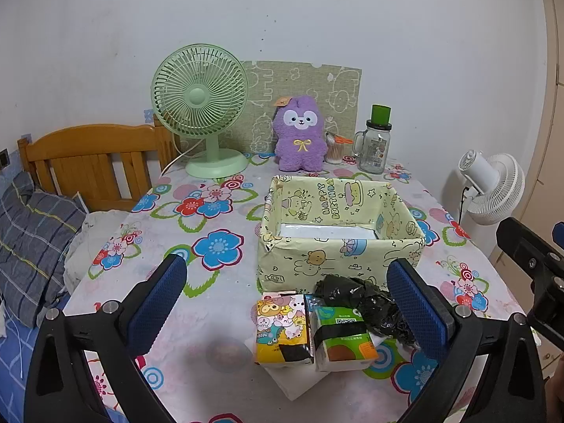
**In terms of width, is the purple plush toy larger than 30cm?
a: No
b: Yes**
a

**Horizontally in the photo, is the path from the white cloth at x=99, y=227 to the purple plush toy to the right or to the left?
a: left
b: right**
b

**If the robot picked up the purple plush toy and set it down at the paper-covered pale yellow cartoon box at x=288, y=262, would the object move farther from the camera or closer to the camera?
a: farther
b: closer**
b

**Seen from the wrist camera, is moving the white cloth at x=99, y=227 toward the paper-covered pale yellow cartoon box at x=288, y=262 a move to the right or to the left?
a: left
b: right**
b

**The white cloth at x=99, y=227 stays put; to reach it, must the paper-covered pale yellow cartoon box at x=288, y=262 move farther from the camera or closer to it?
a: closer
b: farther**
b

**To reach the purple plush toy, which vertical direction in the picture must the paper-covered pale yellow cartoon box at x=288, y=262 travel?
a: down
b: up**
b

